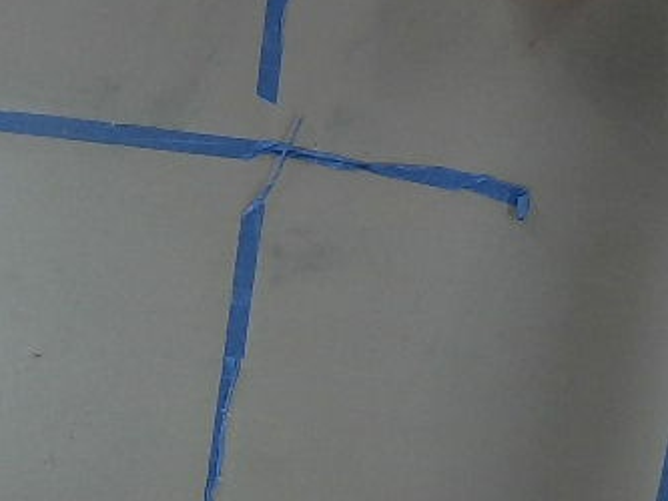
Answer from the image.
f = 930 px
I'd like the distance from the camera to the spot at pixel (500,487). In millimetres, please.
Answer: approximately 488 millimetres
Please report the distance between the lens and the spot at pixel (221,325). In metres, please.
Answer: approximately 0.449 metres
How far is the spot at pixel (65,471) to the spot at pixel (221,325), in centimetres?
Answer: approximately 10.4 centimetres
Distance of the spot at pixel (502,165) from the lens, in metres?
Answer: approximately 0.457 metres
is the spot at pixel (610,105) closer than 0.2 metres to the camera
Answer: no
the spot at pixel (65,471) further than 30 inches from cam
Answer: no
